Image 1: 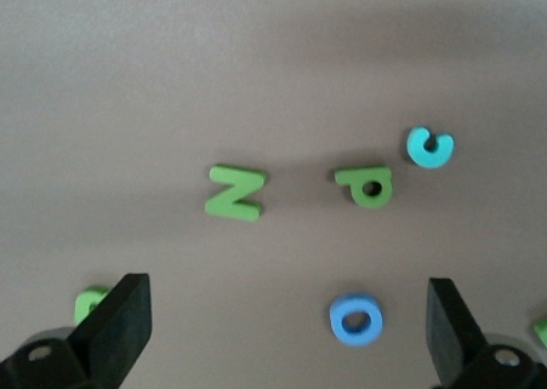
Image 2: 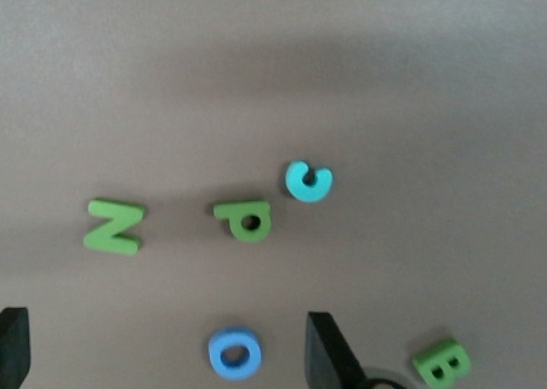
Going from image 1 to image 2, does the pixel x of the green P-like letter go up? No.
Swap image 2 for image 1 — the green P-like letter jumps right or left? Right.
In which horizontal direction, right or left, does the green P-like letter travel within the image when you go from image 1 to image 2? Left.
